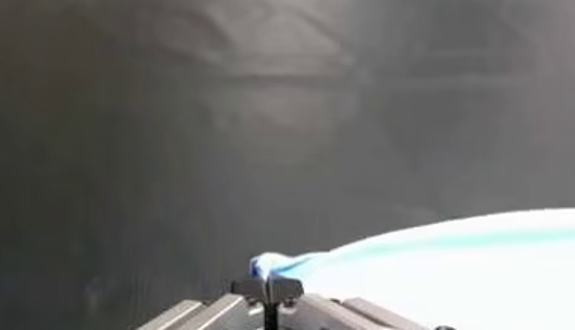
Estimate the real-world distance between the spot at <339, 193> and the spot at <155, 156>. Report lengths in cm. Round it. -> ~11 centimeters
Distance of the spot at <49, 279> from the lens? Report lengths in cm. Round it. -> Roughly 22 centimeters from the viewpoint.
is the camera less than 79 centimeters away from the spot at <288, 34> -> Yes
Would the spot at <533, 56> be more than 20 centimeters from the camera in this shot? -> Yes
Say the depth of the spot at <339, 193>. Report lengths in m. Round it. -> The depth is 0.28 meters.
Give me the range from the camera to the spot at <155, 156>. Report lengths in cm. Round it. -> That's 29 centimeters.
